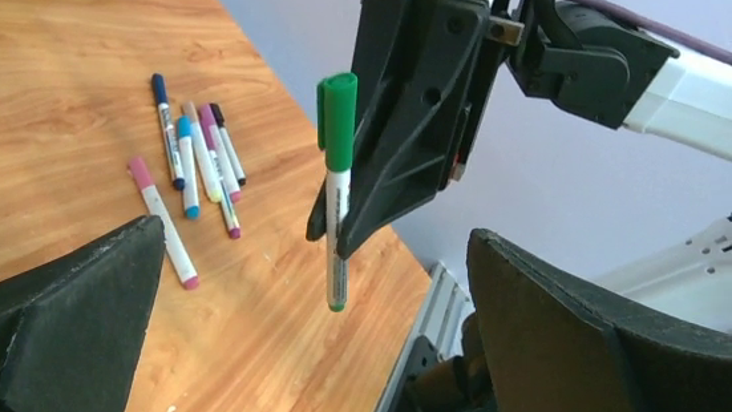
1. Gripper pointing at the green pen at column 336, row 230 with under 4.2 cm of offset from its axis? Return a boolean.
false
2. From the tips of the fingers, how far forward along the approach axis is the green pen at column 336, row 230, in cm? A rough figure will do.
Close to 4 cm.
